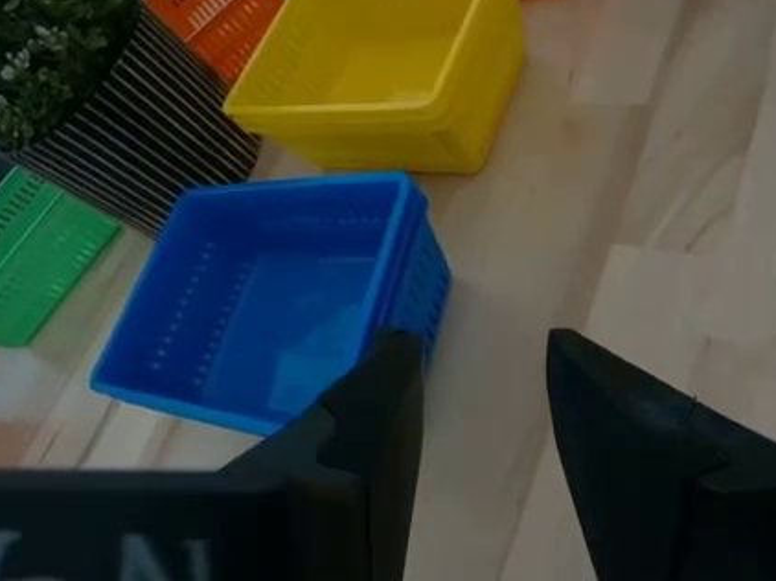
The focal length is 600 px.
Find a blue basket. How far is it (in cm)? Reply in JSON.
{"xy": [296, 262], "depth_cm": 35.0}
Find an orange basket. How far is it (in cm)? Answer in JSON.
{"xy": [232, 13], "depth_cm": 50.0}
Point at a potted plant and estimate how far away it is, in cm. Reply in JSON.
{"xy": [11, 54], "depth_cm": 30.3}
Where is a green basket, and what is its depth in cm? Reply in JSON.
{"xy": [22, 250], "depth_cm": 43.6}
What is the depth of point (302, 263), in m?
0.35
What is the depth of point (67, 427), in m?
0.40
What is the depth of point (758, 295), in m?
0.24
